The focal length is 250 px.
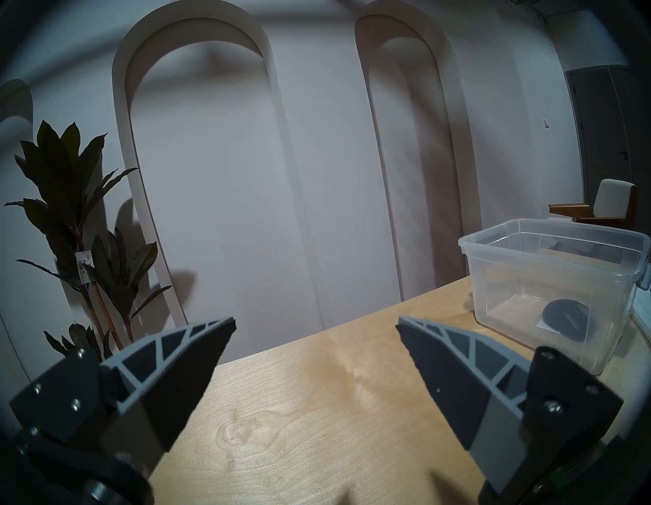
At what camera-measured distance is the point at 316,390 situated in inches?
14.77

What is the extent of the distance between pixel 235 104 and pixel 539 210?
8.685 feet

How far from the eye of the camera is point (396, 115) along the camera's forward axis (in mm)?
1642

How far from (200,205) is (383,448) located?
54.61 inches

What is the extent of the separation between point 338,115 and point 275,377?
4.346ft

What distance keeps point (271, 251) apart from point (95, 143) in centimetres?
99.0

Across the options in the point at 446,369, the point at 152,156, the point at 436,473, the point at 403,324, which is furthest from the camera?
the point at 152,156

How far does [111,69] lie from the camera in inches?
34.84

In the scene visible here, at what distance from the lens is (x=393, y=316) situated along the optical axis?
0.541 metres

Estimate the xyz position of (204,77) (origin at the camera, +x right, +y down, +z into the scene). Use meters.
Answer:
(-0.668, -0.980, 1.212)

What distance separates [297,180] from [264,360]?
1.036 metres

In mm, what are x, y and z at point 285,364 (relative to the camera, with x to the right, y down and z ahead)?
(-74, 210, 454)

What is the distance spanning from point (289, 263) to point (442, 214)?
4.099ft

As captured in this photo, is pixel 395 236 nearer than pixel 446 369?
No

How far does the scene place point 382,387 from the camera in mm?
356

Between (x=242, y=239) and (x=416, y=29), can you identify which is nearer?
(x=242, y=239)

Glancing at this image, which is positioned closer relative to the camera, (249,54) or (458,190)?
(249,54)

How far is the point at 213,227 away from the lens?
1356 millimetres

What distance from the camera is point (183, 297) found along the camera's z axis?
1.364 metres

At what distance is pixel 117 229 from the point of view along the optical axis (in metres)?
0.967

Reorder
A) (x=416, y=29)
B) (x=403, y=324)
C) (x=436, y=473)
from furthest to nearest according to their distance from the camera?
(x=416, y=29), (x=436, y=473), (x=403, y=324)

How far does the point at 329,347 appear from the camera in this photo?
481mm

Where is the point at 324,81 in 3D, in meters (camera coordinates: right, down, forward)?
(0.000, -0.932, 1.249)
